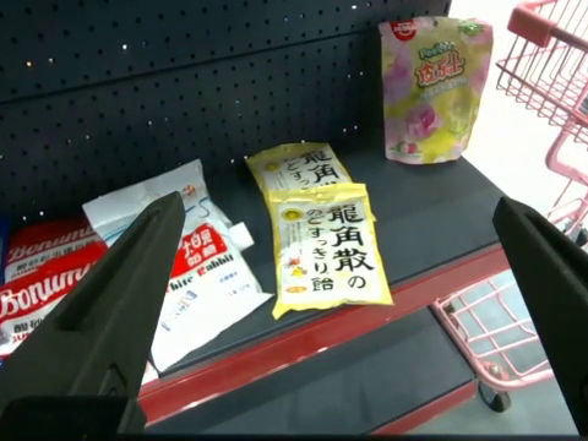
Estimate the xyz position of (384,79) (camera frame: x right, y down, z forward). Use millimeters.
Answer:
(131, -205, 578)

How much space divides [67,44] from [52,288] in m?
0.27

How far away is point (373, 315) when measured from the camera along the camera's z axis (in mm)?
469

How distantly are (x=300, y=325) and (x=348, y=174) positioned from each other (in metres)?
0.25

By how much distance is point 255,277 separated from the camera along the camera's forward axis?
1.577ft

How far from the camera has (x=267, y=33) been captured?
0.53m

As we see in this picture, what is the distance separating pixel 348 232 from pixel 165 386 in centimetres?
26.9

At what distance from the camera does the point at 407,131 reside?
60.2 centimetres

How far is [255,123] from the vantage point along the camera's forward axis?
0.61 metres

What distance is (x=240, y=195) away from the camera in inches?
23.17

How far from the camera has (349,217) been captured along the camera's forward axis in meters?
0.52

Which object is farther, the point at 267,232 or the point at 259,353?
the point at 267,232

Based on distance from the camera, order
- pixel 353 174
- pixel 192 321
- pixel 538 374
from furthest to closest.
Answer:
pixel 538 374 → pixel 353 174 → pixel 192 321

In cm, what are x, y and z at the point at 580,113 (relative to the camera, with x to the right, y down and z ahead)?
(38.8, -14.5, 52.4)

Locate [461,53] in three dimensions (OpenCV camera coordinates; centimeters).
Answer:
(24.1, -24.0, 56.6)

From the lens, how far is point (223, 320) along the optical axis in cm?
43.9

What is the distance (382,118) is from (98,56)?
0.43m

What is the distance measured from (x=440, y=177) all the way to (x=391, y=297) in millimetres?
254

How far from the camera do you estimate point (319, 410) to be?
0.78m

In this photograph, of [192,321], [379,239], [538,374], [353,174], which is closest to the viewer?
[192,321]

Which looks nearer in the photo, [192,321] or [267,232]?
[192,321]

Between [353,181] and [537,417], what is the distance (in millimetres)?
723

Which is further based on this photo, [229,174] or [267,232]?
[229,174]
